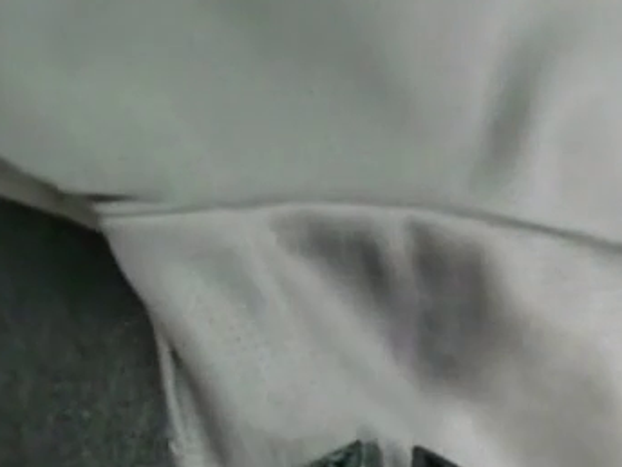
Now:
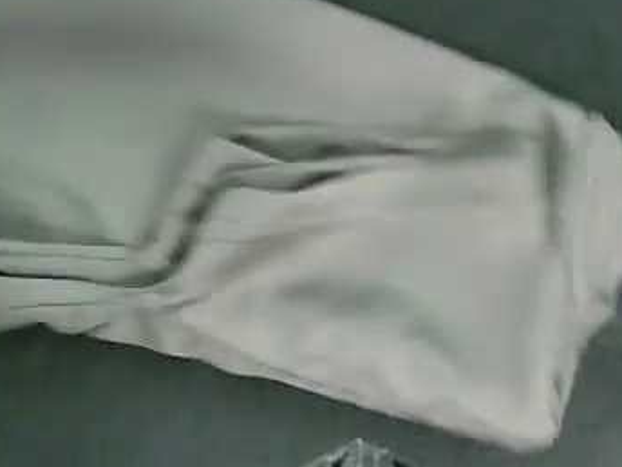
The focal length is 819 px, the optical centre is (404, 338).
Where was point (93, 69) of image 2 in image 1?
out of view
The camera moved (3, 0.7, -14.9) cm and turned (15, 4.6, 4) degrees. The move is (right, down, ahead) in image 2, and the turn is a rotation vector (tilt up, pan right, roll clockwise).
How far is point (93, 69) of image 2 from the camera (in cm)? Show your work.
Match in image 1: out of view, so can't triangulate
Estimated depth ≈ 28.6 cm
